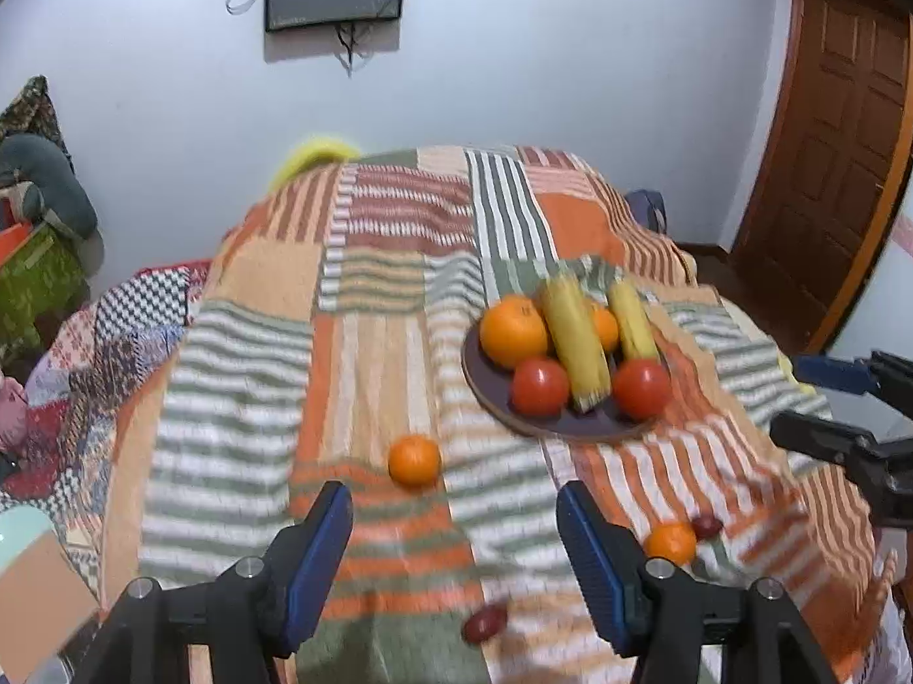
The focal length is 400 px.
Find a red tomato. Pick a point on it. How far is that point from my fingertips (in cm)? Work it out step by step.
Where the fingertips would meet: at (455, 490), depth ≈ 13.1 cm
Red tomato: at (540, 390), depth ≈ 29.5 cm
Forward = object depth - fingertip depth = 29.5 - 13.1 = 16.4 cm
Right of the fingertips ≈ 6.3 cm
Down from the fingertips ≈ -3.2 cm
Distance = sqrt(forward^2 + right^2 + down^2) = sqrt(16.4^2 + 6.3^2 + (-3.2)^2) = 17.9 cm
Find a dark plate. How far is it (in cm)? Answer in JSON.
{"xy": [605, 422], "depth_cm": 30.9}
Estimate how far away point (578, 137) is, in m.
1.281
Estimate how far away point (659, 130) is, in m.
1.312
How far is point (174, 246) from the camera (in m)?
1.108
